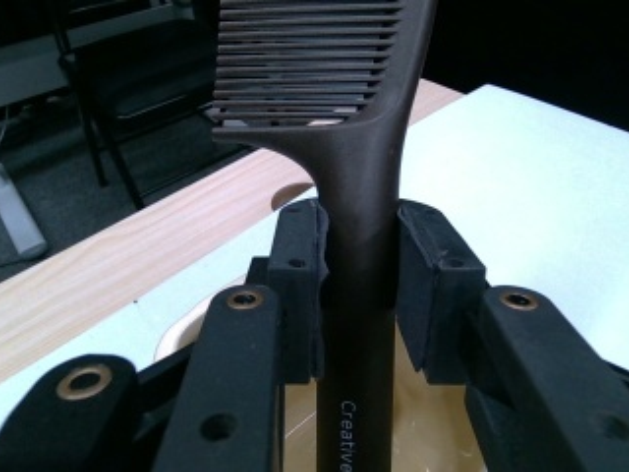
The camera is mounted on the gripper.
What is the depth value of pixel [168, 101]? Tell me briefly.
Estimated at 92.8 cm.

What is the depth value of the cup seen at [181, 329]? Tell me briefly.
Estimated at 11.5 cm.

What is the depth value of the comb seen at [358, 211]? Tell me briefly.
Estimated at 9.9 cm.

What is the depth value of pixel [4, 54]? Tell me briefly.
Estimated at 123.8 cm.

What is the depth value of pixel [354, 335]? Tell me briefly.
Estimated at 10.1 cm.

What is the depth value of pixel [327, 97]? Tell me briefly.
Estimated at 10.0 cm.

distance from camera to pixel [42, 85]? Tell me briefly.
Depth: 130.6 cm.

